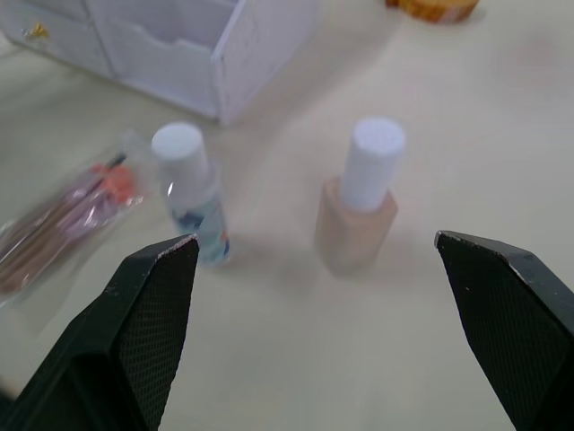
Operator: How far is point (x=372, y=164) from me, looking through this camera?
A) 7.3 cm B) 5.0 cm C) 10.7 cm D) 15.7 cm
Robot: D
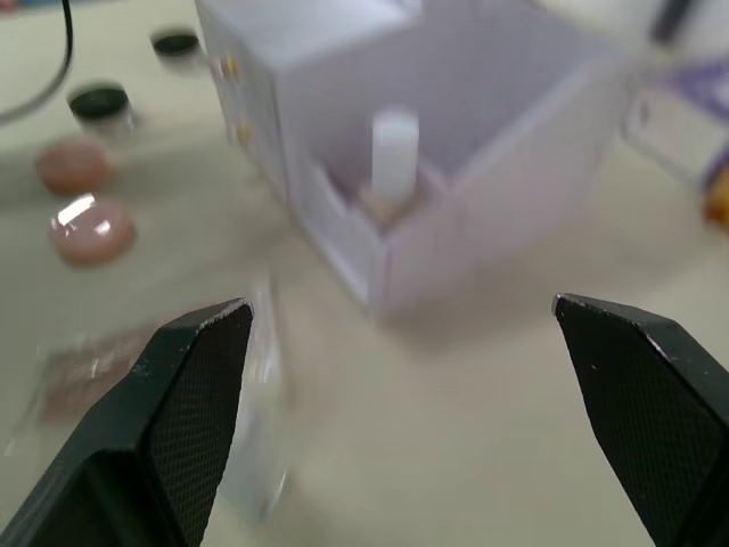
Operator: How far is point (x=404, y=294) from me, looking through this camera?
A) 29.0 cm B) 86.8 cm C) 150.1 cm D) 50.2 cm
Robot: A
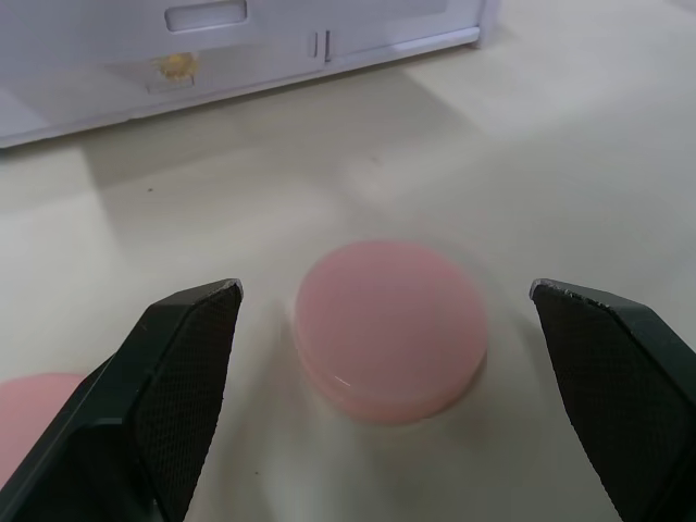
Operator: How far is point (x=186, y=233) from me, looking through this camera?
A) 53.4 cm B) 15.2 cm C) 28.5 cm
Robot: B
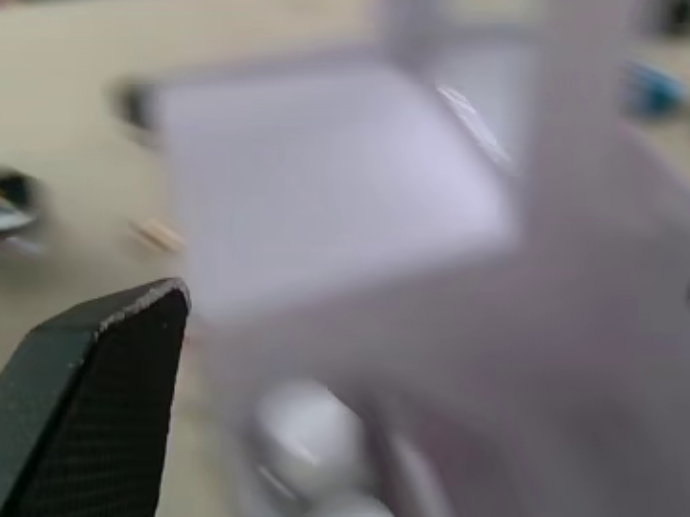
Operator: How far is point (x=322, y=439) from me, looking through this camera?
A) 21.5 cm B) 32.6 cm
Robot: A
